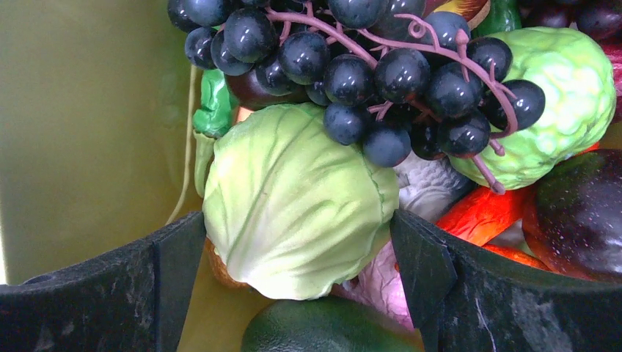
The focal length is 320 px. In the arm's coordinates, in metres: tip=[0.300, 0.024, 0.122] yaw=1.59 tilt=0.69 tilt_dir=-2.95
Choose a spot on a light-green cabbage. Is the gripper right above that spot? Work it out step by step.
Light-green cabbage: at (301, 198)
Spot straight below the gripper: (298, 217)
Gap right in the image ≈ 0.005 m
Gap up in the image ≈ 0.015 m
Image right, in the arm's axes = (cos(yaw), sin(yaw)) = (cos(1.59), sin(1.59)) = (-0.019, 1.000)
Image up, in the arm's axes = (-sin(yaw), cos(yaw)) = (-1.000, -0.019)
Move = gap right * image right + gap up * image up = 0.005 * (-0.019, 1.000) + 0.015 * (-1.000, -0.019) = (-0.015, 0.005) m
New position = tip + move = (0.300, 0.024) + (-0.015, 0.005) = (0.285, 0.029) m
Distance to move = sqrt((-0.015)^2 + 0.005^2) = 0.016 m
Lined up (within 0.02 m)? 0.016 < 0.02, so yes
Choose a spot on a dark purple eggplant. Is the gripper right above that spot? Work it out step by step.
Dark purple eggplant: at (579, 213)
Spot straight below the gripper: (298, 217)
Gap right in the image ≈ 0.119 m
Gap up in the image ≈ 0.007 m
Image right, in the arm's axes = (cos(yaw), sin(yaw)) = (cos(1.59), sin(1.59)) = (-0.019, 1.000)
Image up, in the arm's axes = (-sin(yaw), cos(yaw)) = (-1.000, -0.019)
Move = gap right * image right + gap up * image up = 0.119 * (-0.019, 1.000) + 0.007 * (-1.000, -0.019) = (-0.009, 0.119) m
New position = tip + move = (0.300, 0.024) + (-0.009, 0.119) = (0.291, 0.143) m
Distance to move = sqrt((-0.009)^2 + 0.119^2) = 0.119 m
Lined up (within 0.02 m)? 0.119 >= 0.02, so no
